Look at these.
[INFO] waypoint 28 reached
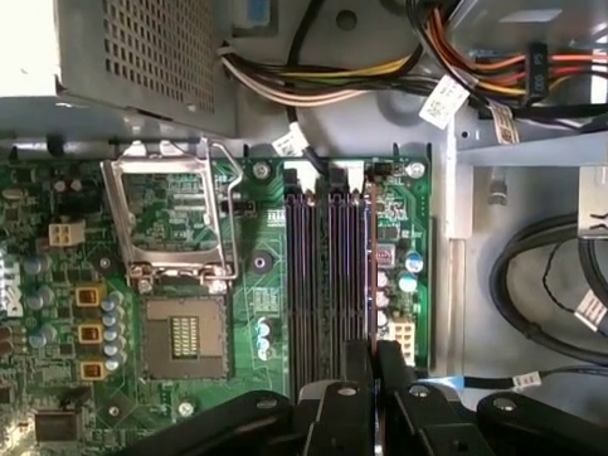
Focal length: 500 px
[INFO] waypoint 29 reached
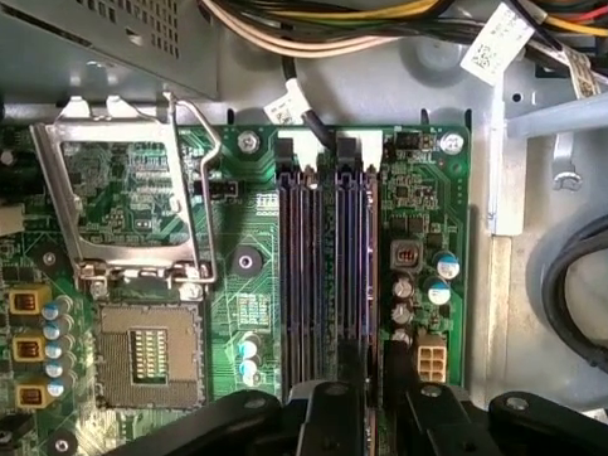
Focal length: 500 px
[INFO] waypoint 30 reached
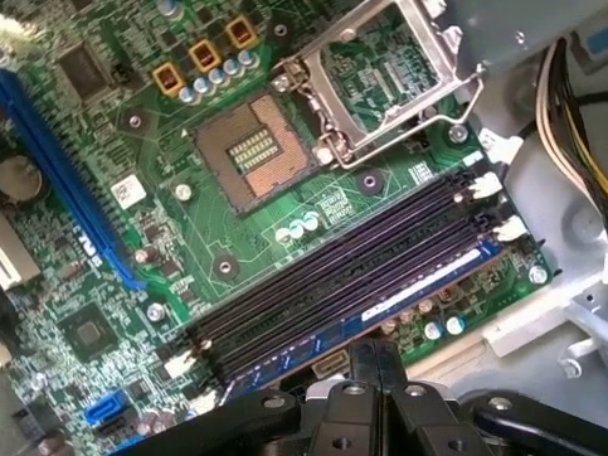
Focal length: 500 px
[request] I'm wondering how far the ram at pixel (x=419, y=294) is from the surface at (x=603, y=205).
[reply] 94 millimeters
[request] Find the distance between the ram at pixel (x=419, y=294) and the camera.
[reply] 188 millimeters
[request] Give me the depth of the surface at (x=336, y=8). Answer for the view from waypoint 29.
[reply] 171 millimeters
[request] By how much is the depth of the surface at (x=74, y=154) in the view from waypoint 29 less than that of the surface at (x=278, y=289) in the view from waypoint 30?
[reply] 43 millimeters
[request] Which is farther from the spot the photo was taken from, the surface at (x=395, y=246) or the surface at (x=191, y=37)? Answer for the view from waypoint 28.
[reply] The surface at (x=395, y=246)
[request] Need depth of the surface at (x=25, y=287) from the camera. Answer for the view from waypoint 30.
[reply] 237 millimeters
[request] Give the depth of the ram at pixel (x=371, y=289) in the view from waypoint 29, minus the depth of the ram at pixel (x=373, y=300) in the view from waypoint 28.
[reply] -66 millimeters
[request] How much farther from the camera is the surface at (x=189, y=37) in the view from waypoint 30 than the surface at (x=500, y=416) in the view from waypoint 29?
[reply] 113 millimeters
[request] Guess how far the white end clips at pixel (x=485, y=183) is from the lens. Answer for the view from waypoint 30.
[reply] 194 millimeters
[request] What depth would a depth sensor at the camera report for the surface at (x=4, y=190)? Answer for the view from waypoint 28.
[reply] 243 millimeters
